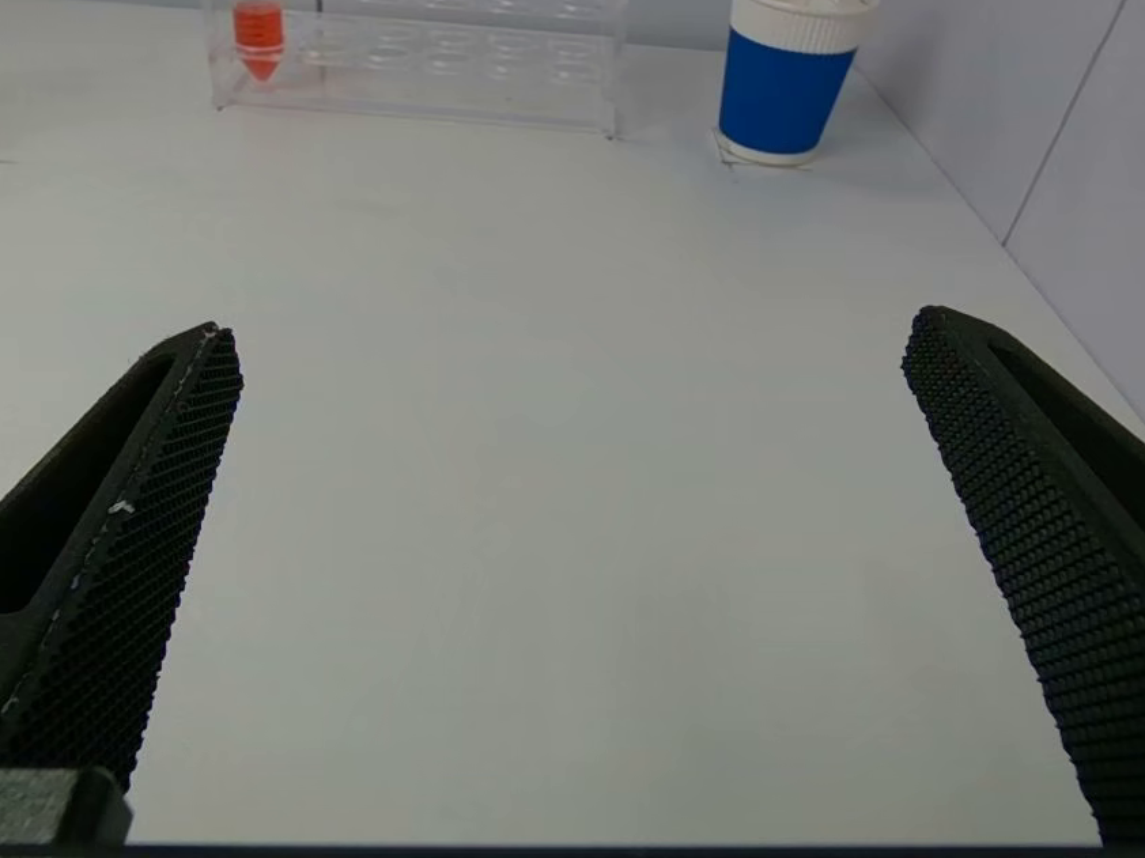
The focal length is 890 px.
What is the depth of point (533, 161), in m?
0.490
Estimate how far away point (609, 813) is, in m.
0.213
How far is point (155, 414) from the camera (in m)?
0.103
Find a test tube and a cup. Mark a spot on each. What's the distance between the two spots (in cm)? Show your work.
Test tube: at (259, 12), depth ≈ 49.8 cm
Cup: at (797, 33), depth ≈ 45.4 cm
Offset across the image ≈ 29.1 cm
Depth offset = 49.8 − 45.4 = 4.4 cm
Straight-line distance = √(offset across the image² + depth offset²) = √(29.1² + 4.4²) = 29.4 cm
